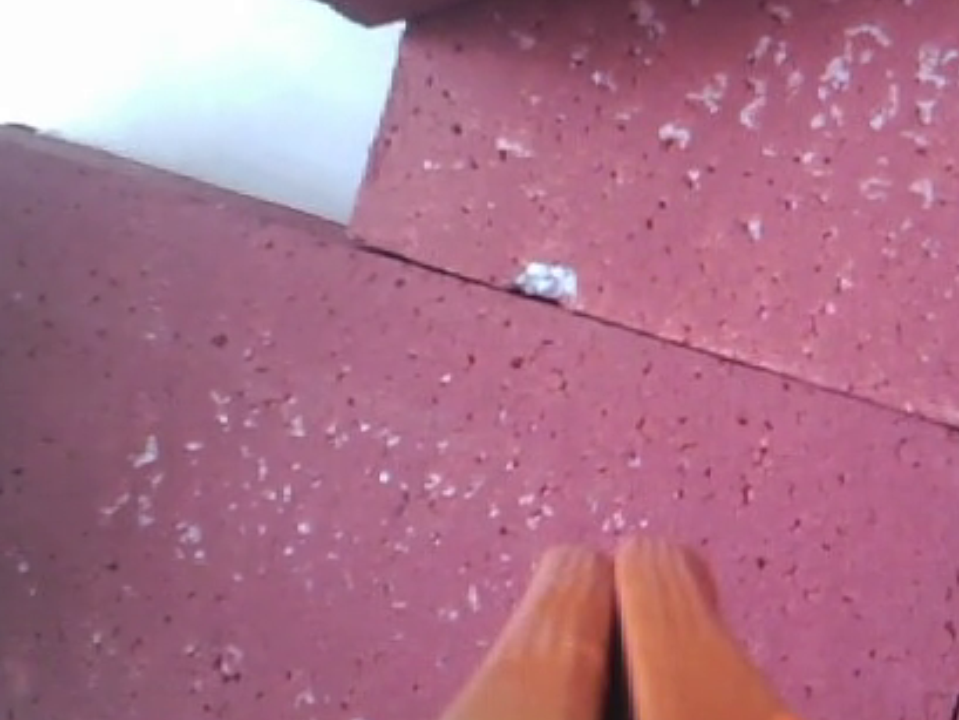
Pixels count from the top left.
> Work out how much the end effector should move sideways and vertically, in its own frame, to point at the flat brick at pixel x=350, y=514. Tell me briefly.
You'd move 49mm left and 36mm down.
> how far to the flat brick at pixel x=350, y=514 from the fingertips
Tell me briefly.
The flat brick at pixel x=350, y=514 is 107mm away.
